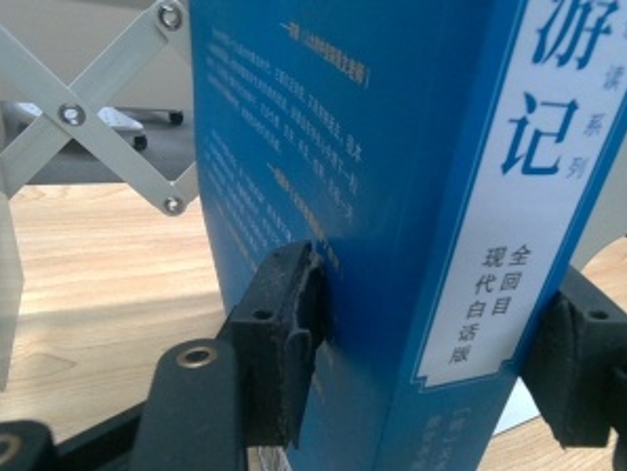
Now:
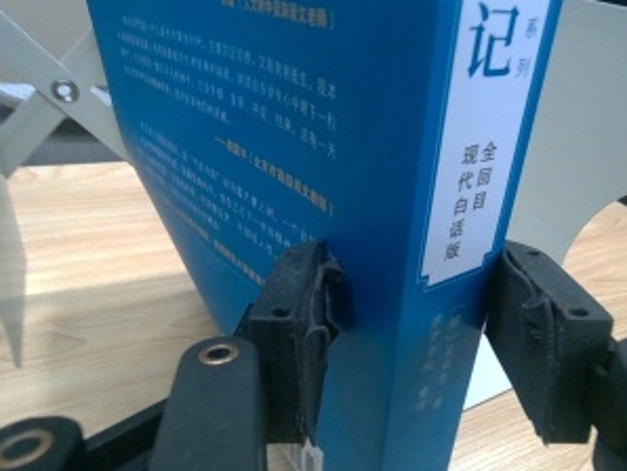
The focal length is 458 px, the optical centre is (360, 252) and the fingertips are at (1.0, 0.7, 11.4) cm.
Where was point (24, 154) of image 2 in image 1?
[29, 173]
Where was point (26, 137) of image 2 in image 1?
[32, 157]
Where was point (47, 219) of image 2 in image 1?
[48, 238]
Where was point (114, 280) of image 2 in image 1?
[111, 302]
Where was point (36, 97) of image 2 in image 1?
[43, 119]
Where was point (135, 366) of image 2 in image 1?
[125, 391]
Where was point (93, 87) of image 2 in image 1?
[104, 110]
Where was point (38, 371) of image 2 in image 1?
[24, 393]
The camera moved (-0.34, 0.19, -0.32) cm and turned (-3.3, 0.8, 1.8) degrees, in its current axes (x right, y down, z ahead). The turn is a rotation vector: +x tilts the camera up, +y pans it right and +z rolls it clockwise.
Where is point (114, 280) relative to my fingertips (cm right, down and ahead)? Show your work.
Same point in image 1: (111, 302)
Lens distortion: small
Without the rotation = (111, 302) rotated by (3.3, -0.8, -1.8) degrees = (105, 284)
Disparity in x = 105 − 114 = -9 px, too small to triangulate
Depth ≈ 24.8 cm
Right of the camera = (x − centre x) × depth ÷ focal length = (114 − 360) × 24.8 ÷ 458 = -13.3 cm
Down from the camera = (y − centre y) × depth ÷ focal length = (280 − 252) × 24.8 ÷ 458 = 1.5 cm
Offset = (right, down, depth) − fingertips = (-13.3, 1.5, 24.8) − (1.0, 0.7, 11.4) = (-14.3, 0.8, 13.4) cm
Between the fingers? no
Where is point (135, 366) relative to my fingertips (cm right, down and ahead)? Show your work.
Same point in image 1: (125, 391)
Lens distortion: small, but the parallax is too slight for a reliable depth
Depth ≈ 20.6 cm
Right of the camera = (x − centre x) × depth ÷ focal length = (135 − 360) × 20.6 ÷ 458 = -10.1 cm
Down from the camera = (y − centre y) × depth ÷ focal length = (366 − 252) × 20.6 ÷ 458 = 5.1 cm
Offset = (right, down, depth) − fingertips = (-10.1, 5.1, 20.6) − (1.0, 0.7, 11.4) = (-11.1, 4.4, 9.2) cm
Between the fingers? no
